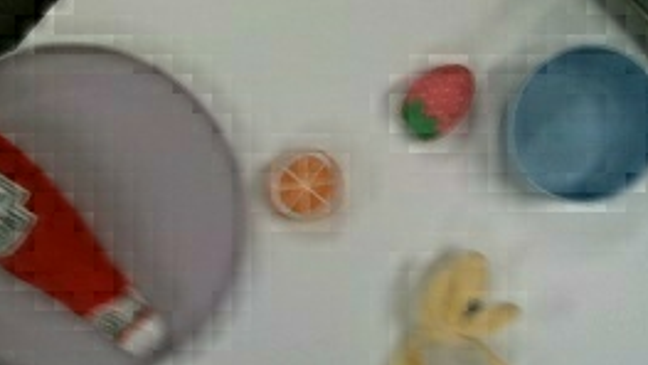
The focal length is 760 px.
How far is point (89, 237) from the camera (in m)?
0.549
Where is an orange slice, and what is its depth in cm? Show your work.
Pixel: (304, 173)
Edges: (269, 184), (341, 184)
Apparent span = 341 - 269 = 72 px
Actual span ~ 5.5 cm
Depth = focal length * actual span / apparent span = 760 * 5.5 / 72 = 58.1 cm
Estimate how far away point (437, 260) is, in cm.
58.3
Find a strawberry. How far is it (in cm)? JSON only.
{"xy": [439, 99], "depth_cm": 55.8}
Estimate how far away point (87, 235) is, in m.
0.549
